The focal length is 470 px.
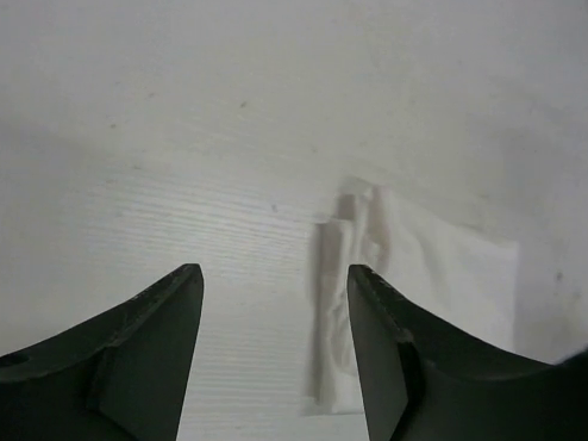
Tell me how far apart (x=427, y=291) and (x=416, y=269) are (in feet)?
0.060

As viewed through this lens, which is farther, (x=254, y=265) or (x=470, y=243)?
(x=470, y=243)

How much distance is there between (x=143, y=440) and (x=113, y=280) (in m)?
0.143

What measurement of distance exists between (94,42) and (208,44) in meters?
0.065

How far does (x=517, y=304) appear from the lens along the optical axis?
38.8 centimetres

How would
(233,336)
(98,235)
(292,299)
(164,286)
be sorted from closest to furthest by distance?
1. (164,286)
2. (98,235)
3. (233,336)
4. (292,299)

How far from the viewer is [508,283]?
386 millimetres

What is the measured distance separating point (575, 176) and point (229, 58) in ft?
1.260

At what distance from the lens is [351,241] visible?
30.6 centimetres

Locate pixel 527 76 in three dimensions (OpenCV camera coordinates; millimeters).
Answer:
(232, -142, 460)

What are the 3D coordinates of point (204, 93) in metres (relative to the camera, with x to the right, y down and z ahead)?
(-0.052, -0.073, 0.268)

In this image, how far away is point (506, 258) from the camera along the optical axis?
390mm

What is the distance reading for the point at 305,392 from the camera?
26.9cm

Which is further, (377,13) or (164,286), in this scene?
(377,13)

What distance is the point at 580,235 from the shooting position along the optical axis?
1.512 feet

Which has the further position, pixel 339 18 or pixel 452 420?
pixel 339 18

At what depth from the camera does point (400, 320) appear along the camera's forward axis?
9.5cm

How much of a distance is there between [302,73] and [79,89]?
0.142 m

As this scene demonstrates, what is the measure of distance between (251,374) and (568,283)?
0.335 m

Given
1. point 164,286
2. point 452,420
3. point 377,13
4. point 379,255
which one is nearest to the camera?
point 452,420

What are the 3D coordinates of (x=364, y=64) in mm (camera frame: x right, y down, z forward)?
(52, -114, 342)

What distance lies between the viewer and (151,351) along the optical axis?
10.0 centimetres

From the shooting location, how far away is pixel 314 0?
12.86 inches
